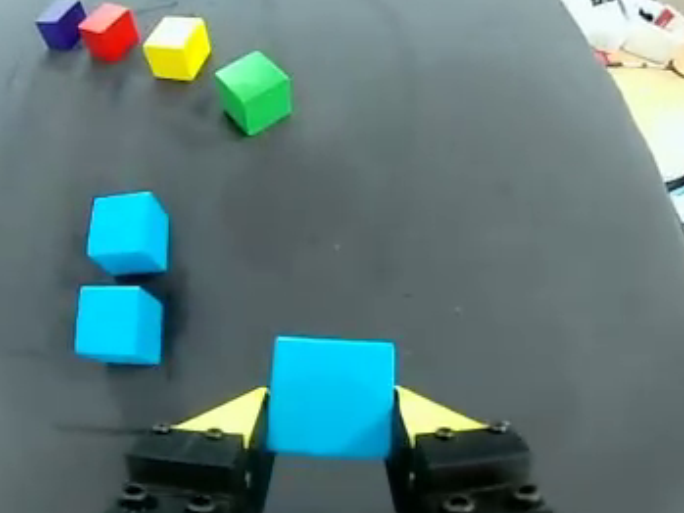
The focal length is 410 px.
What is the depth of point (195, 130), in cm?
22.9
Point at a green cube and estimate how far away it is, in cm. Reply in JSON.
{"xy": [255, 87], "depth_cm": 20.5}
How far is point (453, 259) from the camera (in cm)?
20.3
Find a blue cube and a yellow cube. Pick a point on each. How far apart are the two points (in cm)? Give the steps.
Blue cube: pixel (334, 386), depth ~ 10.0 cm
Yellow cube: pixel (177, 47), depth ~ 21.8 cm
Offset across the image ~ 17.8 cm
Depth offset = 21.8 - 10.0 = 11.8 cm
Straight-line distance = sqrt(offset across the image**2 + depth offset**2) = sqrt(17.8**2 + 11.8**2) = 21.4 cm
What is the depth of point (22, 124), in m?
0.231
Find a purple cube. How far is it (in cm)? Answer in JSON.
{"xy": [63, 14], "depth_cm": 23.7}
